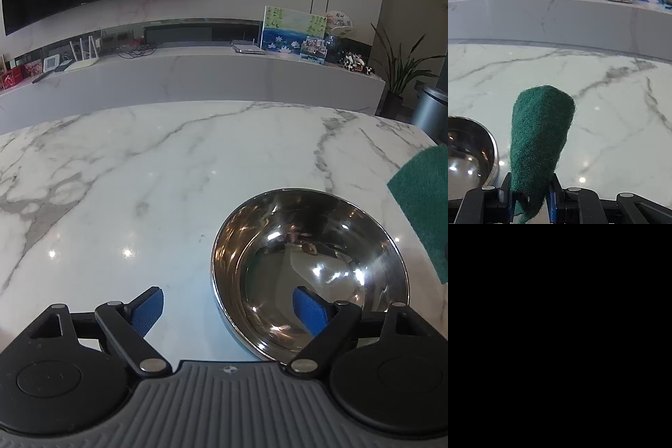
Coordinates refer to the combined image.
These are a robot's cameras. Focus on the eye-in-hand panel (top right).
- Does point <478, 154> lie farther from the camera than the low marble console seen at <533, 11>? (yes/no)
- no
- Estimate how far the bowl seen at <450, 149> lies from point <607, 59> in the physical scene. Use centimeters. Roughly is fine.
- about 39 cm
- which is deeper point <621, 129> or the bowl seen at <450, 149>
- point <621, 129>
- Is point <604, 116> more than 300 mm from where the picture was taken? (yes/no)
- yes
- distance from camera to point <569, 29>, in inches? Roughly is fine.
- about 58 in
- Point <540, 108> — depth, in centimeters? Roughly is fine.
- about 15 cm
